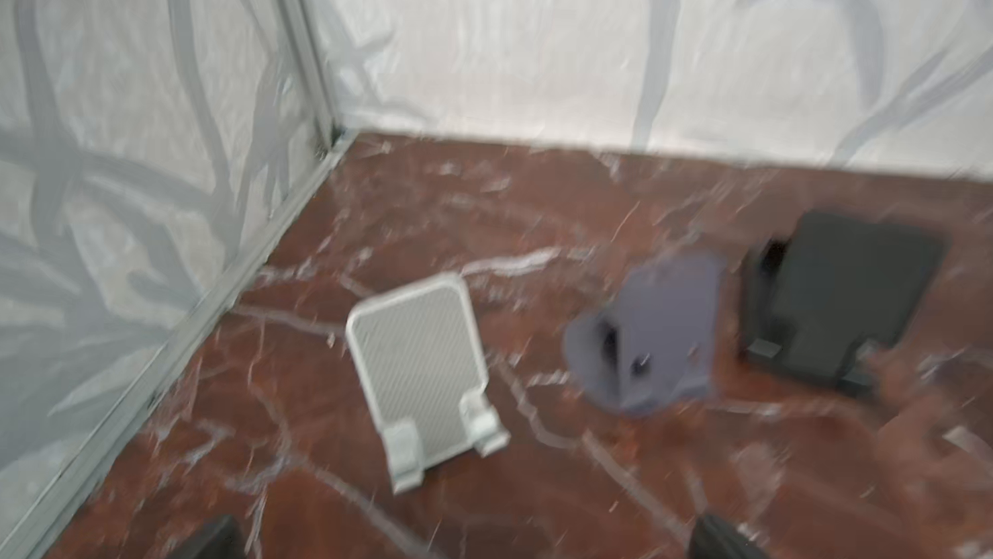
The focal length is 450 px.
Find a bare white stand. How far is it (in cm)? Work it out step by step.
Pixel: (419, 367)
Edges: (398, 288), (451, 457)
Size in the image = sqrt((451 - 398)**2 + (457 - 288)**2) = 177 px
Actual size ~ 9.8 cm
Distance = focal length * actual size / size in the image = 450 * 9.8 / 177 = 24.9 cm
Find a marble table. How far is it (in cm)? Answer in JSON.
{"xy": [522, 215], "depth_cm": 43.3}
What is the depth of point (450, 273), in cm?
38.5
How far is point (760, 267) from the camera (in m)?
0.359
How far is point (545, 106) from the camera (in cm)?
52.5
